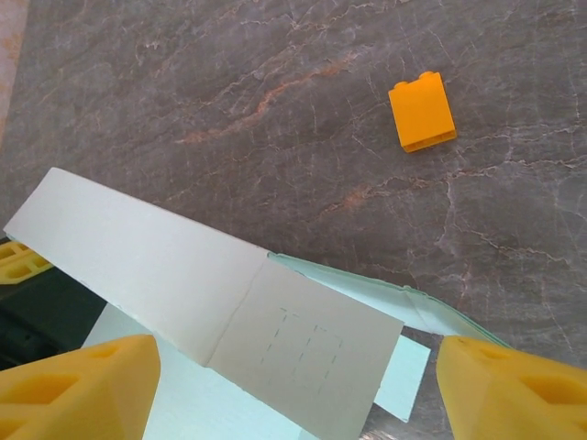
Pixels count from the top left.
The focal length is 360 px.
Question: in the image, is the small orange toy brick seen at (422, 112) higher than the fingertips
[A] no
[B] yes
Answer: B

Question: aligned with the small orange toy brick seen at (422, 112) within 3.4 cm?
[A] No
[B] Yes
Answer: A

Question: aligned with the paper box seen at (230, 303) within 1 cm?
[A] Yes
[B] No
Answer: B

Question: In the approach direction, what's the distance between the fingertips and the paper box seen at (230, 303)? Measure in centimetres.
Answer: 1.7 cm

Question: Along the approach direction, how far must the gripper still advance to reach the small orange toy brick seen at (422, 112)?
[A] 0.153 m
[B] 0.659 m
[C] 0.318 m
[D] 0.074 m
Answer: A

